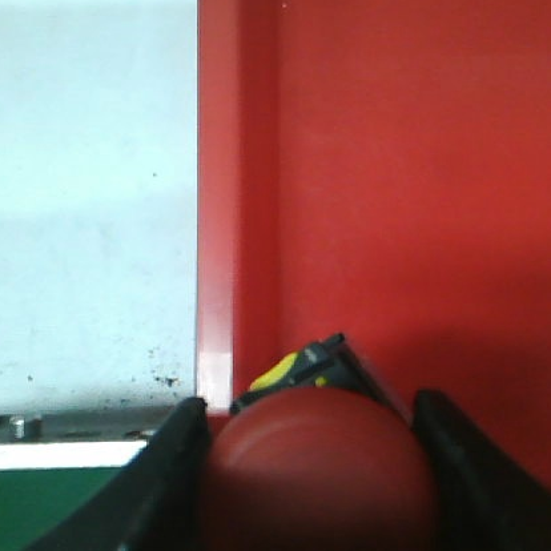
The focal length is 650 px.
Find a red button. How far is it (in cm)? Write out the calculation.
Location: (320, 502)
Opposite edges: (202, 494), (434, 494)
Size in pixels = 434 - 202 = 232 px
Real size ~ 3.2 cm
Depth = focal length * real size / size in pixels = 650 * 3.2 / 232 = 9.0 cm
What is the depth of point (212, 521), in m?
0.089
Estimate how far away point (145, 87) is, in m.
0.243
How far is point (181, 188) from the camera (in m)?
0.235
